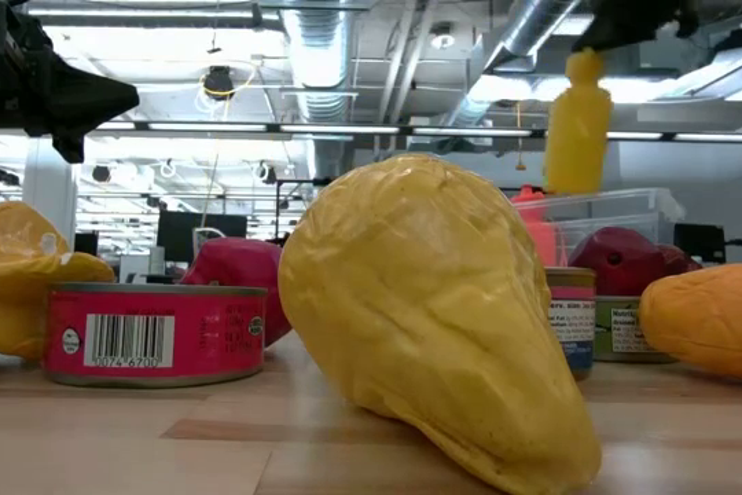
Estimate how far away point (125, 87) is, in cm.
43.1
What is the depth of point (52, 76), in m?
0.395
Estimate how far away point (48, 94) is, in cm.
38.5
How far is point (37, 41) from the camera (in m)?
0.438
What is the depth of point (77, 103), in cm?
40.5
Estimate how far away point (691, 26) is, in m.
0.528
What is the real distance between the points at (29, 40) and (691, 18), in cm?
71.6
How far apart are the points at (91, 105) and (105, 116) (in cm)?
2.6
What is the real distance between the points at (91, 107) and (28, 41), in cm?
9.0
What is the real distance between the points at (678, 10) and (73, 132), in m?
0.655
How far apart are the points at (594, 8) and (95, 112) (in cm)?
52.4
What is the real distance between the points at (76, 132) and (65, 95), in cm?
4.3
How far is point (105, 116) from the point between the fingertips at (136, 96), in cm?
3.6
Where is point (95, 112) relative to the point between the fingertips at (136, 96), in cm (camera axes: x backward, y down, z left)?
0.3, 1.6, 3.9
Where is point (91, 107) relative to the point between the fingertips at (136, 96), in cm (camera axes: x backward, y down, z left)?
2.6, 1.9, 3.1
